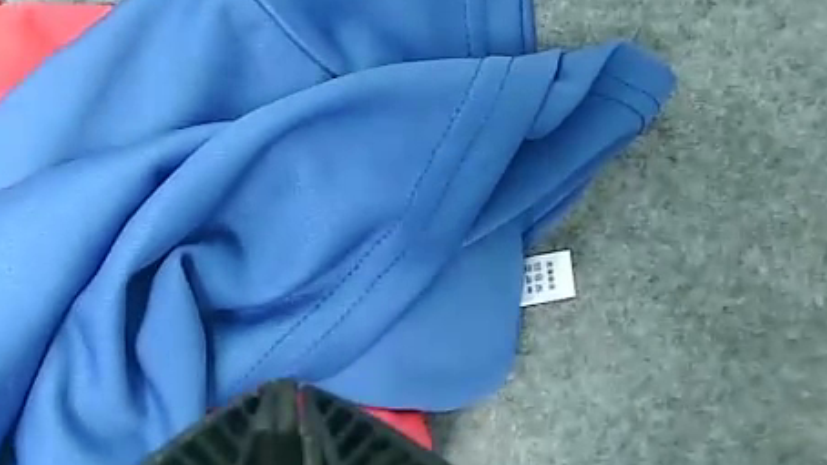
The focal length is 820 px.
Input: Tell me the distance between the camera and the crumpled royal-blue knit shirt at (215,186). Report lengths in cm. No need to be exact.
Output: 20
Input: What's the spatial distance between the crumpled royal-blue knit shirt at (215,186) and the small white care label at (549,276) in cm? No need to be exact.
Output: 10
Input: How far off is the small white care label at (549,276) from whoever took this picture in cm? No need to be exact.
Output: 23
Input: Does the small white care label at (549,276) measure less than 2.8 cm from side to side? Return a boolean.
Output: true
